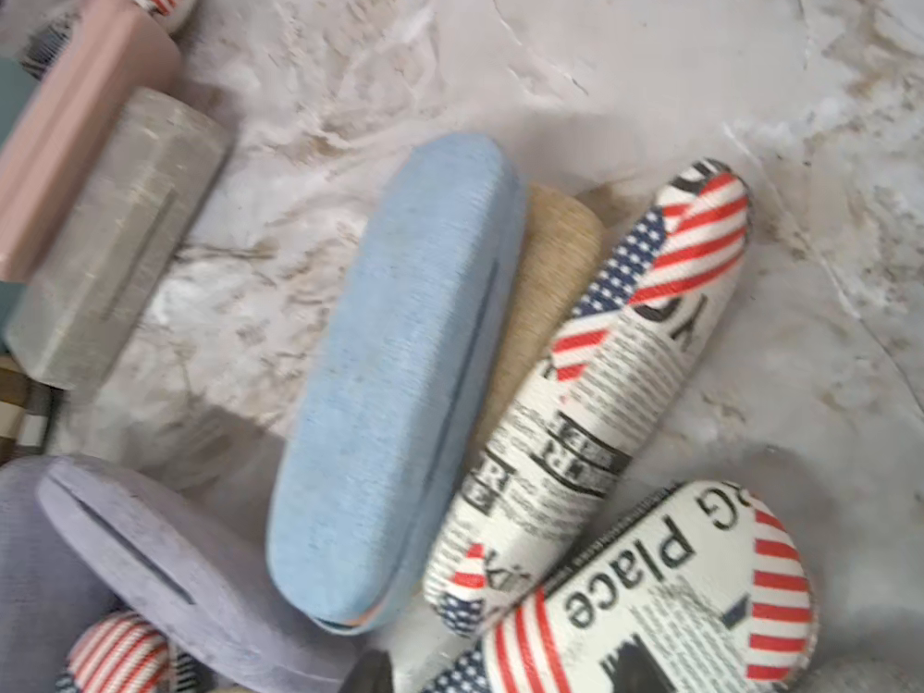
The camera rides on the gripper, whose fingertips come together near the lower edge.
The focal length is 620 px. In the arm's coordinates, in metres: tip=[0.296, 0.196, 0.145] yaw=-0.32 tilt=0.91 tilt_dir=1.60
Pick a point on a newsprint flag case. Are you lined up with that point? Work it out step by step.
Newsprint flag case: at (645, 591)
Going straight down, the gripper lands at: (661, 634)
Gap right in the image ≈ 0.002 m
Gap up in the image ≈ 0.012 m
Image right, in the arm's axes = (cos(yaw), sin(yaw)) = (cos(-0.32), sin(-0.32)) = (0.949, -0.315)
Image up, in the arm's axes = (-sin(yaw), cos(yaw)) = (0.315, 0.949)
Move = gap right × image right + gap up × image up = 0.002 × (0.949, -0.315) + 0.012 × (0.315, 0.949) = (0.006, 0.011) m
Goal = tip + move = (0.296, 0.196) + (0.006, 0.011) = (0.302, 0.207) m
Distance to move = √(0.006² + 0.011²) = 0.013 m
Lined up (within 0.02 m)? 0.013 < 0.02, so yes
